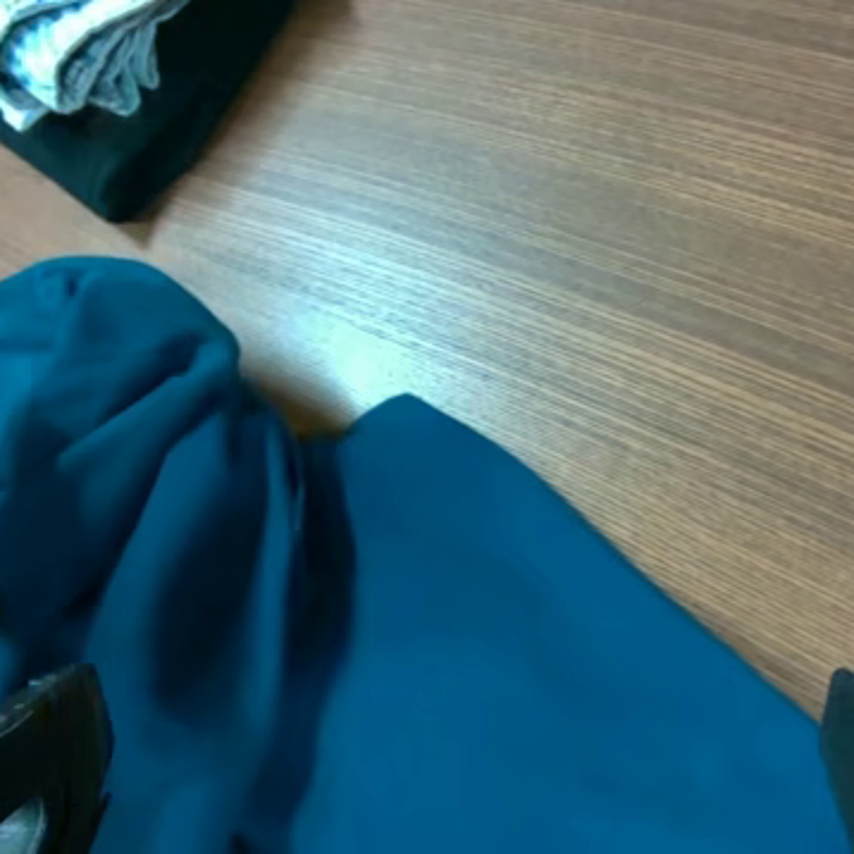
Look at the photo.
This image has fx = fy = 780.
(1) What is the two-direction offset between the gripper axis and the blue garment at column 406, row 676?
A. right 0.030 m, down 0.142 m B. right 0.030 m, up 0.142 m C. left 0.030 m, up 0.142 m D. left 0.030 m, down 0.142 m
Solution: D
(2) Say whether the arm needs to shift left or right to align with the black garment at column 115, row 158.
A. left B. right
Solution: A
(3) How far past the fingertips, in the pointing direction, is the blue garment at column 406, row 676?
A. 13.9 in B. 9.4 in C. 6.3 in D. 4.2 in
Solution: C
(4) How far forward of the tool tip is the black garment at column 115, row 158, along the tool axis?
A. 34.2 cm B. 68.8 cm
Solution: A
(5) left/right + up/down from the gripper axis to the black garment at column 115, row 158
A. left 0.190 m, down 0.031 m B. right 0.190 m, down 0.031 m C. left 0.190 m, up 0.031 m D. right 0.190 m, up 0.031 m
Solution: C
